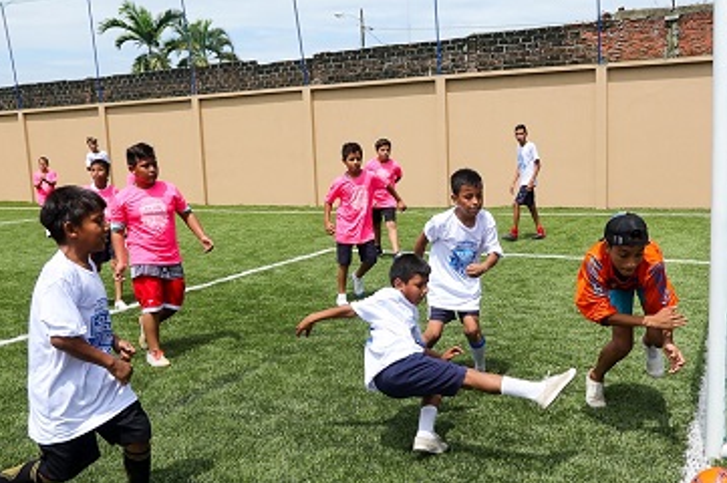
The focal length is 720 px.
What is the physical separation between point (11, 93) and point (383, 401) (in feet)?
85.8

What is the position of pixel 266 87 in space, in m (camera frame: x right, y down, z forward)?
(-2.71, -4.39, 21.07)

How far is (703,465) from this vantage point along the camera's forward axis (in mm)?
3429

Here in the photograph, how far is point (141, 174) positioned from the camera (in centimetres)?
600

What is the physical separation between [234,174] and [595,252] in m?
18.0

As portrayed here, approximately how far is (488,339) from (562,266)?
3533 millimetres

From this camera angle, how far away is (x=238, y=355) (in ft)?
19.8

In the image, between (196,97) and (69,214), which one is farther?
(196,97)

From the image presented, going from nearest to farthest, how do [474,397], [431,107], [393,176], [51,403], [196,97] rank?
1. [51,403]
2. [474,397]
3. [393,176]
4. [431,107]
5. [196,97]

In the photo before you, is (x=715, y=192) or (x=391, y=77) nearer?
(x=715, y=192)

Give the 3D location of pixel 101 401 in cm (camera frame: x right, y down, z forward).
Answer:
(-110, 68, 313)

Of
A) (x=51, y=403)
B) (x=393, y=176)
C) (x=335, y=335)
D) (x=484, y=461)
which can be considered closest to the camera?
(x=51, y=403)

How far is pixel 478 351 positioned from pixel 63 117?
22813mm

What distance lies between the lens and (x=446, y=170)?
57.7 ft

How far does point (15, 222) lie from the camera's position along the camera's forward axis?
1839 centimetres

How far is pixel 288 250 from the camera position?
39.5 feet

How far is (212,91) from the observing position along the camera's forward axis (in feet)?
71.8

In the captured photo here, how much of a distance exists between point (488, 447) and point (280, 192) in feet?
56.0

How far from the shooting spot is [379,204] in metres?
9.44

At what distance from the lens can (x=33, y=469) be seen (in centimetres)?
323

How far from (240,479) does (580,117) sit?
13843 millimetres

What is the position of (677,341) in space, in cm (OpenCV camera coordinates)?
(264, 83, 580)

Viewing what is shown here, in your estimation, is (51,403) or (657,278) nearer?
(51,403)
